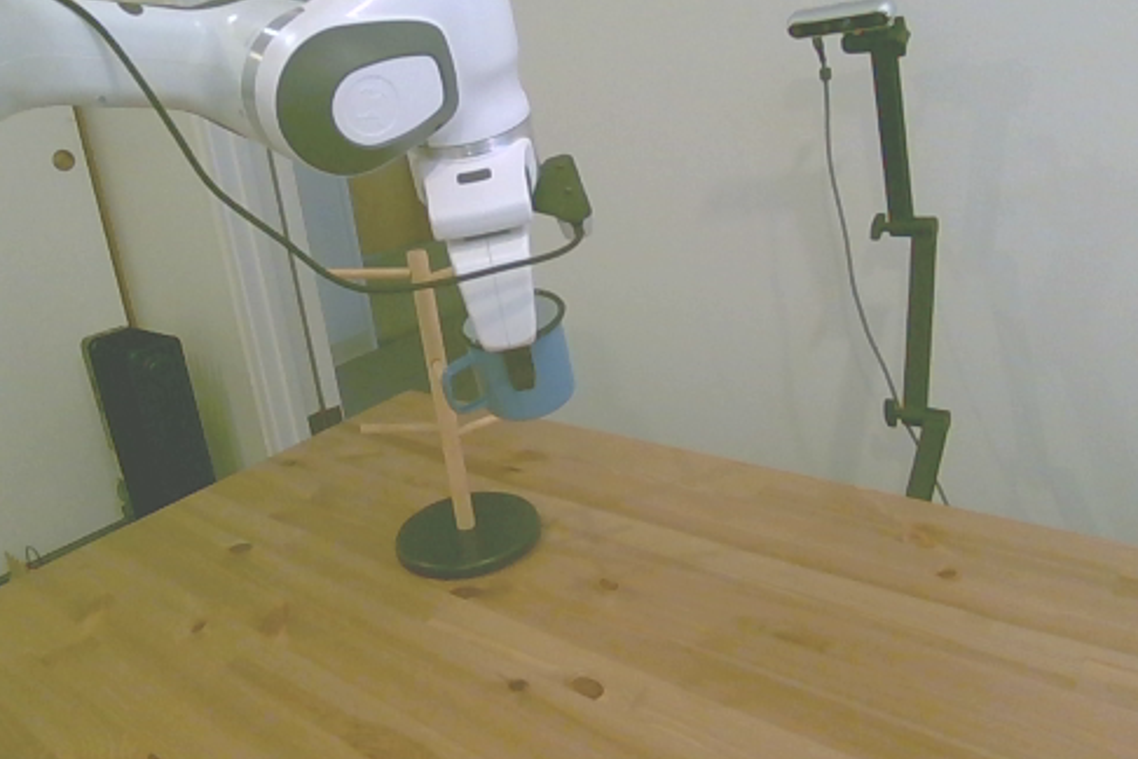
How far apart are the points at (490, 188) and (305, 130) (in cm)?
12.0
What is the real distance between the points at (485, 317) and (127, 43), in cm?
26.5
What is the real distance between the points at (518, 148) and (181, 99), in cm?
21.3
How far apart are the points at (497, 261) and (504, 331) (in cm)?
4.7
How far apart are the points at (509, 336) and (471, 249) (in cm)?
6.1
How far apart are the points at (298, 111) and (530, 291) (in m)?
0.18
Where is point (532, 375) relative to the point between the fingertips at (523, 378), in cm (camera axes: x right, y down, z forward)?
0.8, -0.3, -1.1
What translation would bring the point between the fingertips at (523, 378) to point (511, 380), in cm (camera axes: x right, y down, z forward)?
-0.9, 0.1, -1.1
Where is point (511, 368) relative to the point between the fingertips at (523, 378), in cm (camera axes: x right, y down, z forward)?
-0.8, -0.9, -1.9
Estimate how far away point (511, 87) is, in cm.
58.9
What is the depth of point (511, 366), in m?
0.71
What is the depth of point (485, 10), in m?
0.55
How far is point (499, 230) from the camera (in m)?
0.56
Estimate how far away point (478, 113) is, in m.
0.58
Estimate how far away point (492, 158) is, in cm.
58.8
